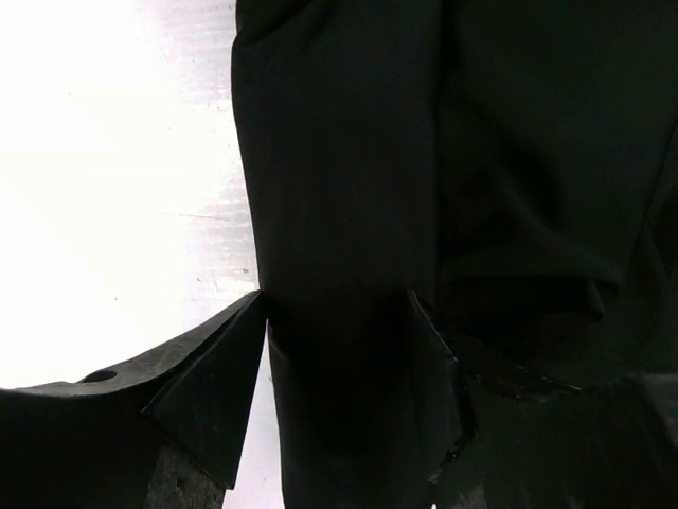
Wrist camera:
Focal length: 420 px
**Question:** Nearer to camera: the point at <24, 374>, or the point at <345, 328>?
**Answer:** point at <345, 328>

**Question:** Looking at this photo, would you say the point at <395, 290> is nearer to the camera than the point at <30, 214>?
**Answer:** yes

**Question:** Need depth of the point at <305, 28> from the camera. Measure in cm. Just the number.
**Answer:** 13.6

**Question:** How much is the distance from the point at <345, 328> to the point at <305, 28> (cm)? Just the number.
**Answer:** 10.1

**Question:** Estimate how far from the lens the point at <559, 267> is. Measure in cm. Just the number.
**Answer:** 14.8

